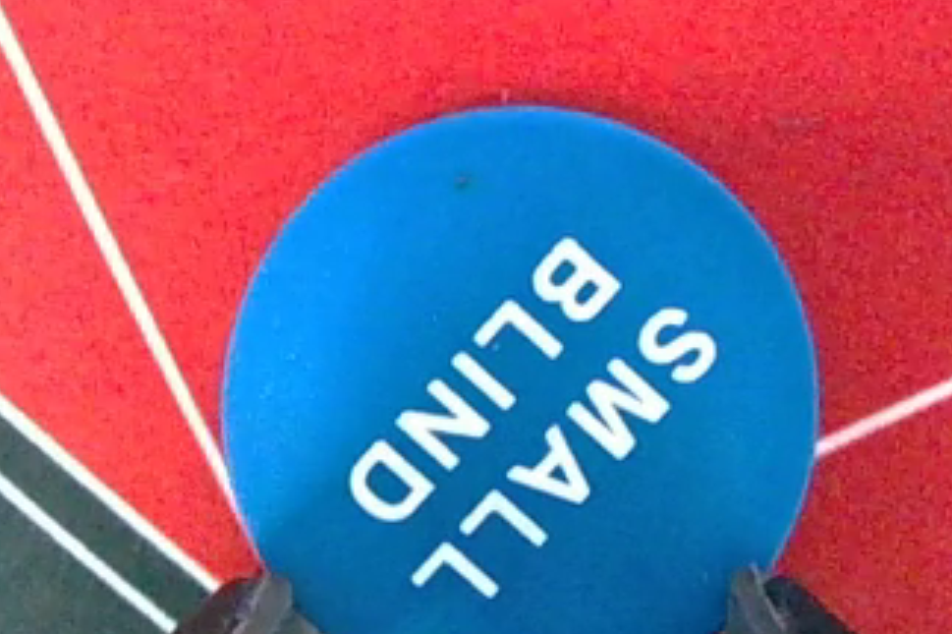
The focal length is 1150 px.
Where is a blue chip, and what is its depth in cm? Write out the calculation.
Location: (517, 420)
Opposite edges: (274, 243), (757, 565)
Span in pixels = √((757 - 274)² + (565 - 243)²) = 580 px
Real span ≈ 4.7 cm
Depth = focal length · real span / span in pixels = 1150 · 4.7 / 580 = 9.3 cm
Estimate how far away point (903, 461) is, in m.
0.097
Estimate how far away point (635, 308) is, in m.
0.092
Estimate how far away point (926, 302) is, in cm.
9.6
